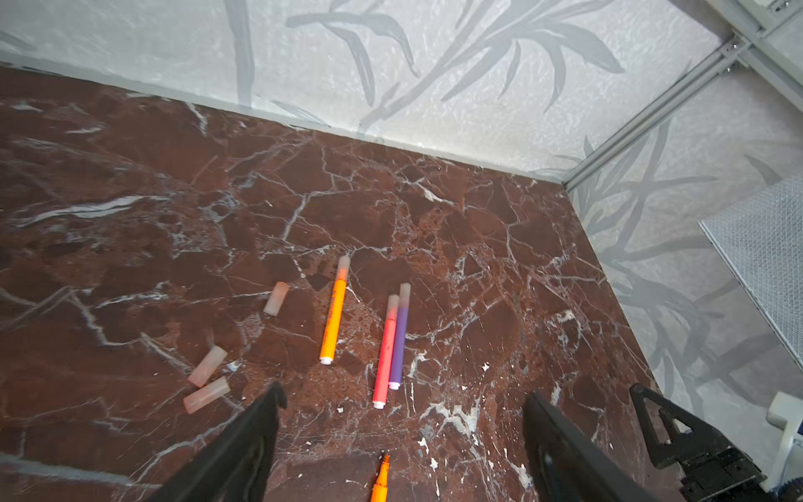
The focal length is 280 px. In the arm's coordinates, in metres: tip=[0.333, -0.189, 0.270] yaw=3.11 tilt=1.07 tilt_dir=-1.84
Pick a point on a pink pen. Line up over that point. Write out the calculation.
Pink pen: pixel (383, 375)
Where the gripper would land: (299, 432)
Error right in the picture ~ 0.087 m
Error up in the picture ~ 0.056 m
Picture right, in the arm's axes = (cos(yaw), sin(yaw)) = (cos(3.11), sin(3.11)) = (-1.000, 0.032)
Picture up, in the arm's axes = (-sin(yaw), cos(yaw)) = (-0.032, -1.000)
Move = error right * picture right + error up * picture up = 0.087 * (-1.000, 0.032) + 0.056 * (-0.032, -1.000) = (-0.089, -0.053) m
New position = tip + move = (0.333, -0.189) + (-0.089, -0.053) = (0.244, -0.242) m
Distance to move = sqrt((-0.089)**2 + (-0.053)**2) = 0.104 m
Lined up to begin with (within 0.02 m)? 0.104 >= 0.02, so no
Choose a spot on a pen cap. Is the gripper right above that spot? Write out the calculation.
Pen cap: pixel (344, 262)
Where the gripper would land: (299, 432)
Error right in the picture ~ 0.025 m
Error up in the picture ~ 0.188 m
Picture right, in the arm's axes = (cos(yaw), sin(yaw)) = (cos(3.11), sin(3.11)) = (-1.000, 0.032)
Picture up, in the arm's axes = (-sin(yaw), cos(yaw)) = (-0.032, -1.000)
Move = error right * picture right + error up * picture up = 0.025 * (-1.000, 0.032) + 0.188 * (-0.032, -1.000) = (-0.031, -0.187) m
New position = tip + move = (0.333, -0.189) + (-0.031, -0.187) = (0.302, -0.376) m
Distance to move = sqrt((-0.031)**2 + (-0.187)**2) = 0.190 m
Lined up (within 0.02 m)? 0.190 >= 0.02, so no
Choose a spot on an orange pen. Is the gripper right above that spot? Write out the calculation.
Orange pen: pixel (338, 293)
Where the gripper would land: (299, 432)
Error right in the picture ~ 0.022 m
Error up in the picture ~ 0.144 m
Picture right, in the arm's axes = (cos(yaw), sin(yaw)) = (cos(3.11), sin(3.11)) = (-1.000, 0.032)
Picture up, in the arm's axes = (-sin(yaw), cos(yaw)) = (-0.032, -1.000)
Move = error right * picture right + error up * picture up = 0.022 * (-1.000, 0.032) + 0.144 * (-0.032, -1.000) = (-0.027, -0.143) m
New position = tip + move = (0.333, -0.189) + (-0.027, -0.143) = (0.306, -0.332) m
Distance to move = sqrt((-0.027)**2 + (-0.143)**2) = 0.146 m
Lined up (within 0.02 m)? 0.146 >= 0.02, so no
